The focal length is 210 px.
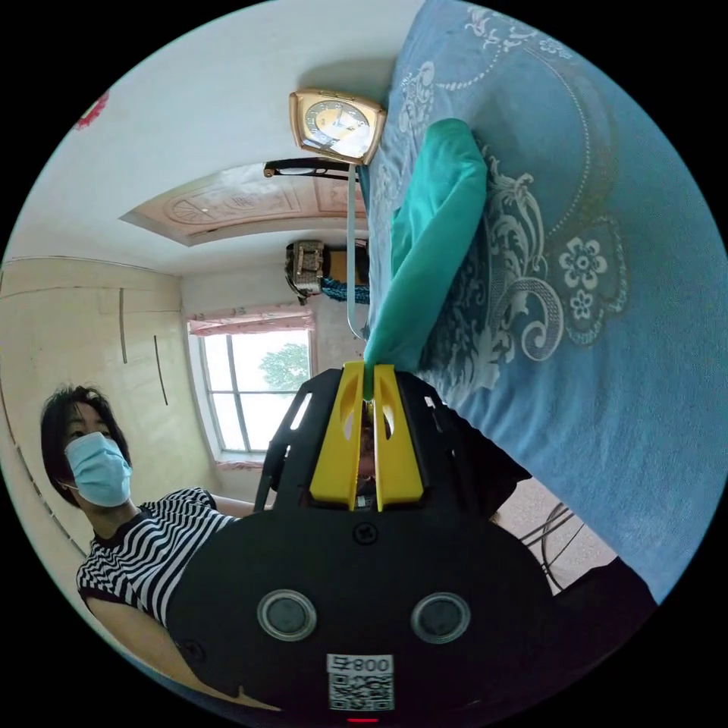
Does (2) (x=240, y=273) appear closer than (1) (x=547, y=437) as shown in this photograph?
No

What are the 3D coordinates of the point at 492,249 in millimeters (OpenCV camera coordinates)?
(129, -123, 176)

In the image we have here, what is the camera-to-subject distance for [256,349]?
305.1 cm

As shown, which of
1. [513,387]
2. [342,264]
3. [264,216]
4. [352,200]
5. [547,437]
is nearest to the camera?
[547,437]

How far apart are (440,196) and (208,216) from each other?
7.186 ft

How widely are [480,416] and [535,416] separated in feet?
0.25

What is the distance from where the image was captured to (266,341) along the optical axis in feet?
9.95

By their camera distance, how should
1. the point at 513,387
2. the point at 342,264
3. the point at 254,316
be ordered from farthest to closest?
the point at 254,316 → the point at 342,264 → the point at 513,387

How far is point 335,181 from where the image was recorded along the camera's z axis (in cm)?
123.3

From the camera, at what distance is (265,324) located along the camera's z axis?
2.76m

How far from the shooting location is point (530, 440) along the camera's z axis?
0.14m

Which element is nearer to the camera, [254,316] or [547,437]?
[547,437]

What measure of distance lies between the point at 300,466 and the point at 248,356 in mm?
3542

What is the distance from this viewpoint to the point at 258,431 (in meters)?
3.44

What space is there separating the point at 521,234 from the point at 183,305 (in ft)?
12.59

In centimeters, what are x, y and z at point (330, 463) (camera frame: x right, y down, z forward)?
(-1.3, 3.2, 6.7)

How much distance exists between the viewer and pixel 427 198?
0.22 m

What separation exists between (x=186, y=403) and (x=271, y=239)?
2.89 meters

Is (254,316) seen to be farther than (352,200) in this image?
Yes

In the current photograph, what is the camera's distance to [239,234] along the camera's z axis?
1.59 m

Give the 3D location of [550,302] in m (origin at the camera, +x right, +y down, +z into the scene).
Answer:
(0.140, -0.050, 0.122)

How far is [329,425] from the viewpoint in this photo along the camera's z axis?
0.264ft

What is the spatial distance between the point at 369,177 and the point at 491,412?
3.337ft
